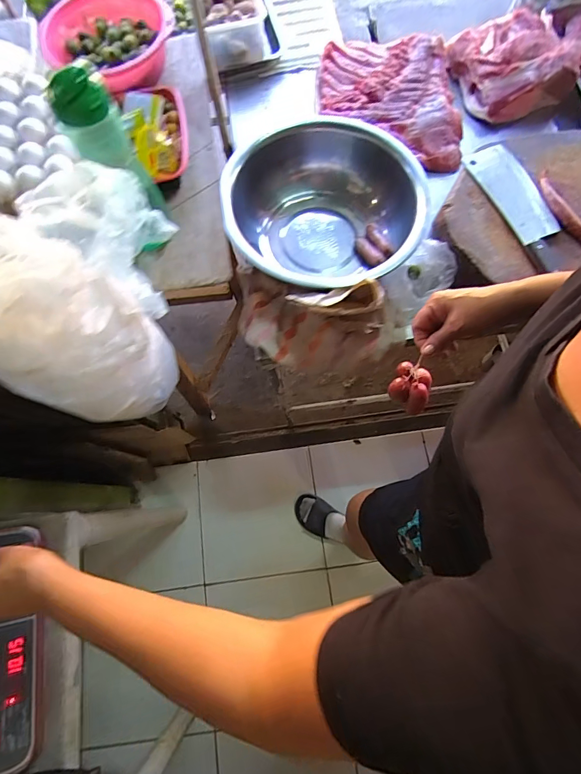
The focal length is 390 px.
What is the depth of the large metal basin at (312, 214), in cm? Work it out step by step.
Opposite edges: (220, 202), (428, 202)
Physical span ~ 41.3 cm
Span in pixels = 428 - 220 = 208 px
Distance from the camera = focal length * physical span / span in pixels = 390 * 41.3 / 208 = 77.4 cm
